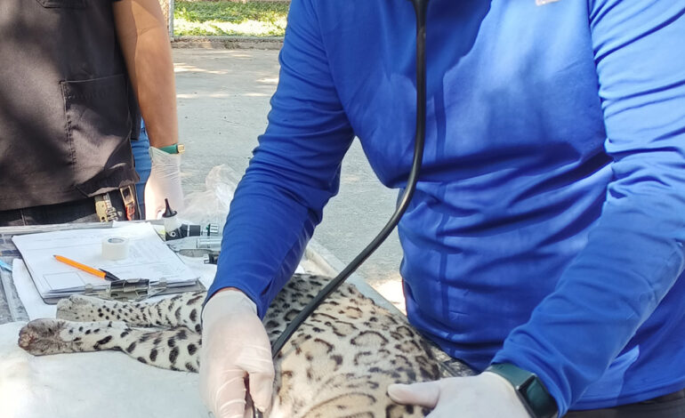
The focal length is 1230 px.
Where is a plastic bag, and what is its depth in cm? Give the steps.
Position in the image: (212, 198)
Endpoints: (193, 223), (232, 170)
Size in pixels = √((232 - 193)² + (223 - 170)²) = 66 px
Real size ≈ 12.2 cm
Distance = focal length · real size / size in pixels = 1230 · 12.2 / 66 = 227.4 cm
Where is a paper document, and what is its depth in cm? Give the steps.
Position in the image: (89, 254)
Endpoints: (21, 256), (197, 276)
Size in pixels = √((197 - 21)² + (276 - 256)²) = 177 px
Real size ≈ 27.7 cm
Distance = focal length · real size / size in pixels = 1230 · 27.7 / 177 = 192.5 cm
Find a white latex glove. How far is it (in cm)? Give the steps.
Position in the image: (163, 183)
Endpoints: (158, 218), (165, 152)
Size in pixels = √((165 - 158)² + (218 - 152)²) = 66 px
Real size ≈ 12.3 cm
Distance = focal length · real size / size in pixels = 1230 · 12.3 / 66 = 229.2 cm
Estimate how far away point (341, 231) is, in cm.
333.6
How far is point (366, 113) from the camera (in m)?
1.504
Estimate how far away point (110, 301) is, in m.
1.832
